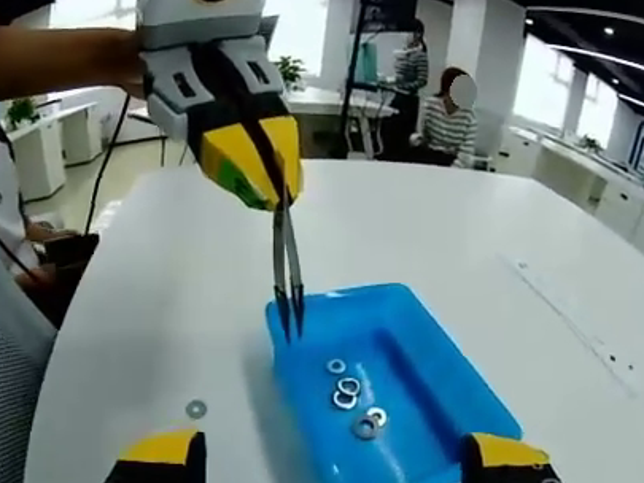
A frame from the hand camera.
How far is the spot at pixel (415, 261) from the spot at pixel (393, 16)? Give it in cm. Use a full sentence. Between the spot at pixel (415, 261) and the spot at pixel (393, 16), the distance is 173 centimetres.
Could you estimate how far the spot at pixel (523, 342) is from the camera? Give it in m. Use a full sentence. Measured from the camera, the spot at pixel (523, 342) is 0.30 metres away.
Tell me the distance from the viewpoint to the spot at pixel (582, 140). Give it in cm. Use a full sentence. Measured from the camera, the spot at pixel (582, 140) is 395 centimetres away.
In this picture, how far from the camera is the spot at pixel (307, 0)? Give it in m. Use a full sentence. From where the picture was taken, the spot at pixel (307, 0) is about 3.39 metres away.
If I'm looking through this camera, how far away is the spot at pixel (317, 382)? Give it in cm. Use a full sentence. The estimated depth of the spot at pixel (317, 382) from the camera is 24 centimetres.
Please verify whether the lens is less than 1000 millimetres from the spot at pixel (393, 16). No
